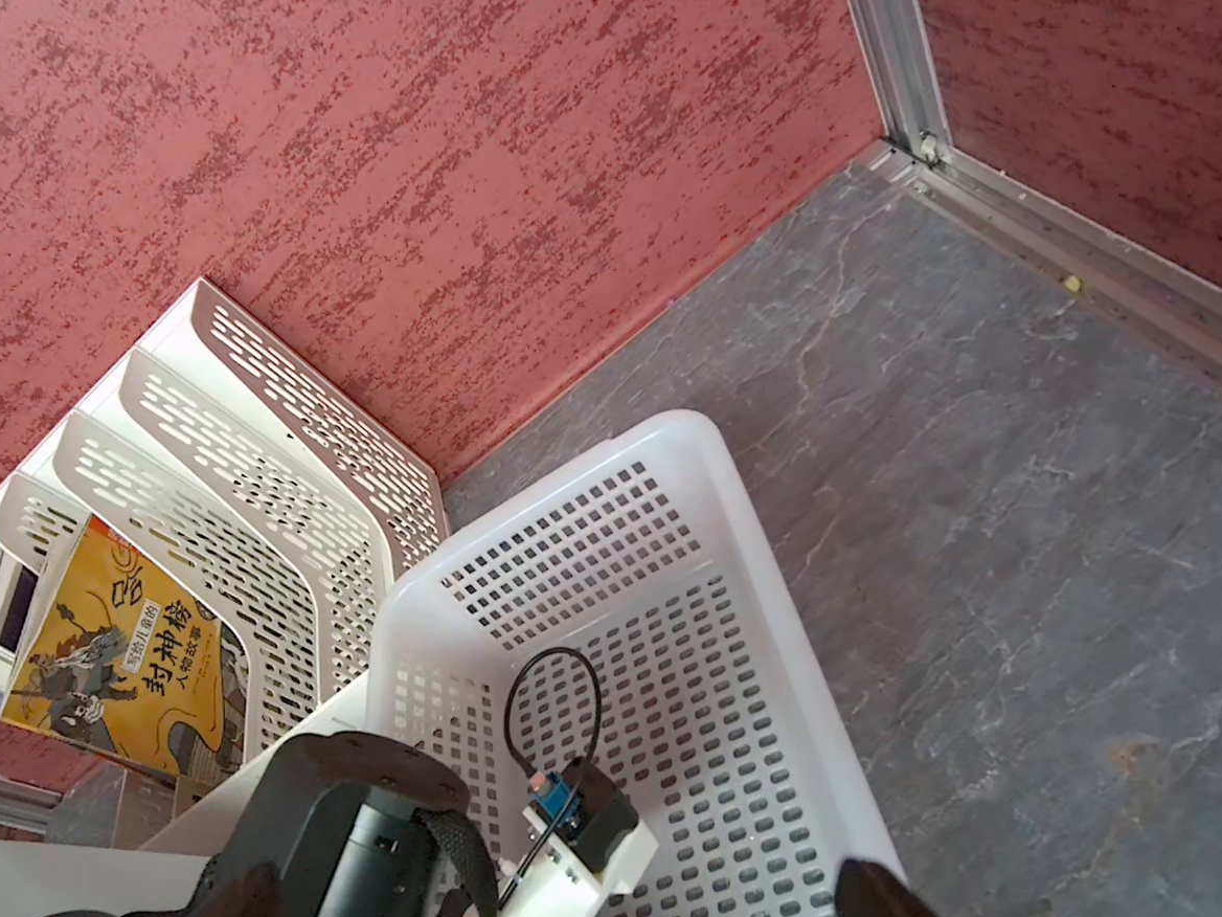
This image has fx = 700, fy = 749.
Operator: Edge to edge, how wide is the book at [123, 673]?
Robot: 16.6 cm.
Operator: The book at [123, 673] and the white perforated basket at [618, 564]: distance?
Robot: 37.6 cm.
